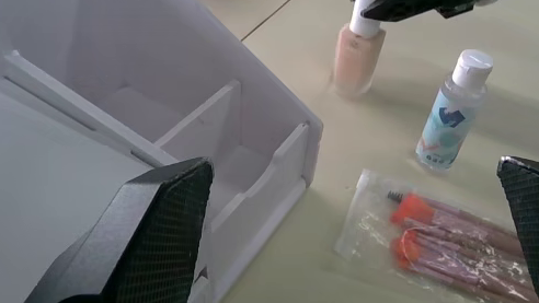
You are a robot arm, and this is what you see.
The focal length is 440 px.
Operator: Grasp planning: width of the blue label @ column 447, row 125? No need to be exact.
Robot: ~3 cm.
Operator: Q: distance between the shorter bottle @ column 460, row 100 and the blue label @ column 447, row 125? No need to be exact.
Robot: ~2 cm.
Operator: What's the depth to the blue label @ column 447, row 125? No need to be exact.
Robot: ~32 cm.
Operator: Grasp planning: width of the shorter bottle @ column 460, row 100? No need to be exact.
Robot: ~3 cm.
